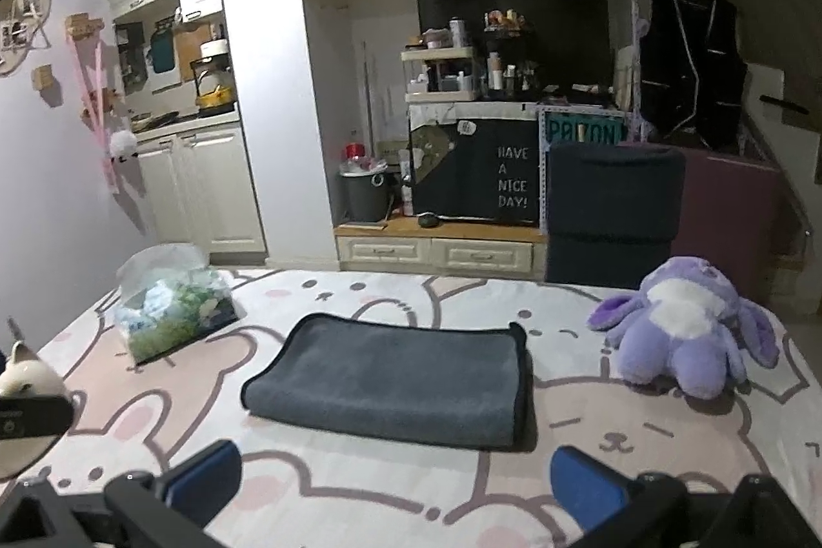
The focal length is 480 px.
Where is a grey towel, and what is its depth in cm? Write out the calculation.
Position in the image: (341, 375)
Edges: (260, 373), (529, 387)
Apparent size = √((529 − 260)² + (387 − 373)²) = 269 px
True size ≈ 30.1 cm
Depth = focal length × true size ÷ apparent size = 480 × 30.1 ÷ 269 = 53.7 cm
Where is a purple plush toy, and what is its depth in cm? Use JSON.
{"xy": [679, 325], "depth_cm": 46.5}
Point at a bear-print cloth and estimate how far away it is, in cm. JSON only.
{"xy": [324, 503], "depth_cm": 40.6}
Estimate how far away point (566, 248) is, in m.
1.252
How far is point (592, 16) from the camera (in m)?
1.798
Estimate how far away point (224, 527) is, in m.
0.386
